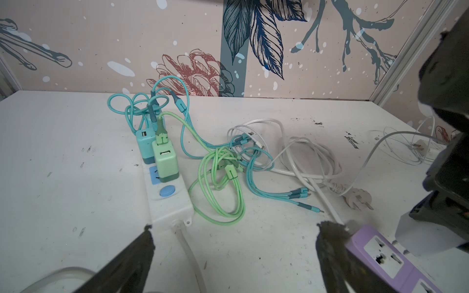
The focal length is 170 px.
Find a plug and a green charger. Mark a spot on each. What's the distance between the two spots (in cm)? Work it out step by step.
Plug: at (426, 235), depth: about 17.0 cm
Green charger: at (165, 160), depth: about 21.3 cm
Gap in the image plane: about 29.6 cm
Depth gap = 21.3 - 17.0 = 4.3 cm
Distance = sqrt(gap in the image plane^2 + depth gap^2) = sqrt(29.6^2 + 4.3^2) = 29.9 cm
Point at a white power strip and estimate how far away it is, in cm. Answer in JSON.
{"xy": [170, 203], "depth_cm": 21.4}
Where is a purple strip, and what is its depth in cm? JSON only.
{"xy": [380, 256], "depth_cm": 19.9}
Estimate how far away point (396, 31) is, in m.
0.547
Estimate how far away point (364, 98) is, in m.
0.693
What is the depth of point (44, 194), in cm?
23.2
